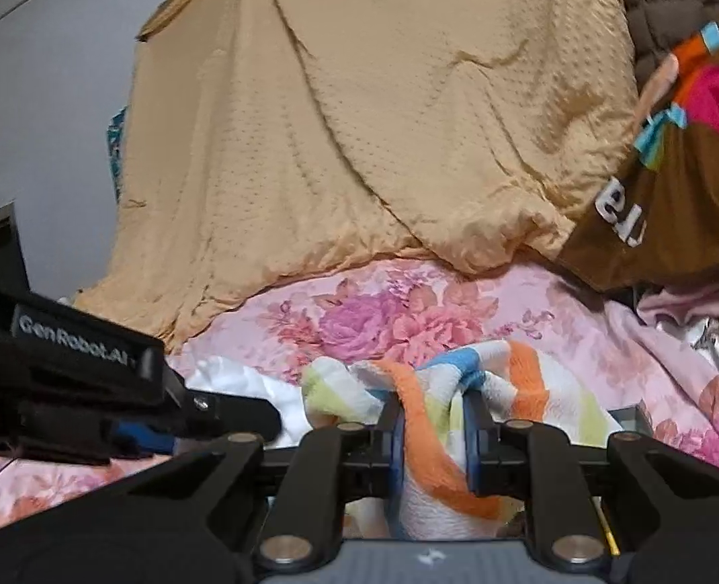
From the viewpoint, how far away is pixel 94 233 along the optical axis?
133.5 cm

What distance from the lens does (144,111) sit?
1148 mm

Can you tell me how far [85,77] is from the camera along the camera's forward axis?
4.109 feet

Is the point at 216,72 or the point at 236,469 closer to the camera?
the point at 236,469

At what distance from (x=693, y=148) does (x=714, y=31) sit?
252 millimetres

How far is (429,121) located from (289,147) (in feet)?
0.914

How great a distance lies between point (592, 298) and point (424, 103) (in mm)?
553

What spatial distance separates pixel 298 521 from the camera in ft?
0.210

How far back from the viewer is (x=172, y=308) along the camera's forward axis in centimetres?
84.1

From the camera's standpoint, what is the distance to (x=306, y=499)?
7.0cm

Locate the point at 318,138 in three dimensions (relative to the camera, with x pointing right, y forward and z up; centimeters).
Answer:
(-8.7, 95.1, 30.1)

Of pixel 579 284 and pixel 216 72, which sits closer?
pixel 579 284

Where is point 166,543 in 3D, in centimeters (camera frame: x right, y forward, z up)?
(-2.6, 5.5, -3.2)

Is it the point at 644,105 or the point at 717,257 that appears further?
the point at 644,105

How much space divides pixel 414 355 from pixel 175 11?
1.152m

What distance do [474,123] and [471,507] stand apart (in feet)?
2.943

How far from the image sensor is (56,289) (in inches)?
54.78

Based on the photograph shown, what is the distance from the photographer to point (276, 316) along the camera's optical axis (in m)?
0.744

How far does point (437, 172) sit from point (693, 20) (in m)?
0.508

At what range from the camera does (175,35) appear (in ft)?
3.780

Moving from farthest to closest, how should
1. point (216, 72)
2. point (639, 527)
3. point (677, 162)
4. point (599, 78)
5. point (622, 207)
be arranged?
point (216, 72), point (599, 78), point (622, 207), point (677, 162), point (639, 527)

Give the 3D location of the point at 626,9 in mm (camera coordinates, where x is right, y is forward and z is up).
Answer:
(402, 605, 447)

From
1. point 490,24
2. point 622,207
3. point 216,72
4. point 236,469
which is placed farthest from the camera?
point 216,72
